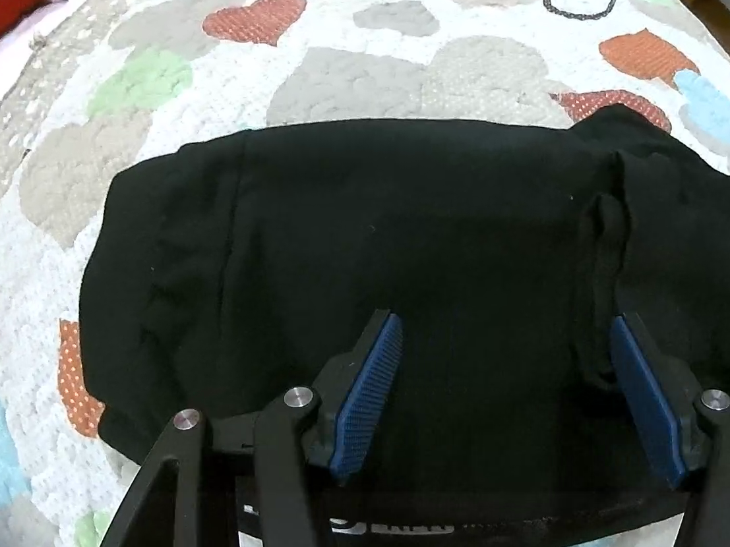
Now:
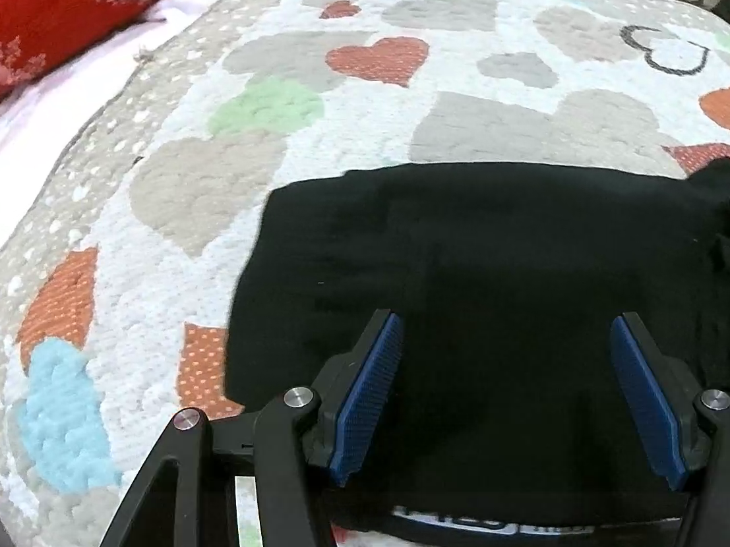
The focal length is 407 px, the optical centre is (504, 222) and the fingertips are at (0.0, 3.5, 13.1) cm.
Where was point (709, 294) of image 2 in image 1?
[586, 262]
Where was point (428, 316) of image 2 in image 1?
[253, 299]
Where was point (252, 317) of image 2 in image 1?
[96, 311]
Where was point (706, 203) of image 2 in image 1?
[588, 157]
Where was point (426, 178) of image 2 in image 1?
[262, 144]
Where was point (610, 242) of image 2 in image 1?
[461, 205]
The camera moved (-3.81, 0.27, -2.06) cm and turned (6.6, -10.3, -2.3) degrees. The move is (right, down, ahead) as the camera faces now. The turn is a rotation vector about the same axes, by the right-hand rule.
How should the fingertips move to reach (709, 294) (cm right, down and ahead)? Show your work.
Match in image 1: (586, 262)
Lens distortion: too large to triangulate
Depth: about 18.7 cm
Right of the camera: about 10.5 cm
Down from the camera: about 3.7 cm
From the fingertips = (right, down, depth) - fingertips = (10.5, 3.7, 18.7) - (0.0, 3.5, 13.1) = (10.5, 0.2, 5.6) cm
If I closed now, would that point be between the fingertips? no
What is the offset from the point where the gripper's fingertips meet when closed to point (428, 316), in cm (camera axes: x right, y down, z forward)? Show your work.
Match in image 1: (253, 299)
Lens distortion: too large to triangulate
Depth: about 15.3 cm
Right of the camera: about -2.9 cm
Down from the camera: about 3.7 cm
From the fingertips = (right, down, depth) - fingertips = (-2.9, 3.7, 15.3) - (0.0, 3.5, 13.1) = (-2.9, 0.2, 2.2) cm
If I closed now, would that point be between the fingertips? no
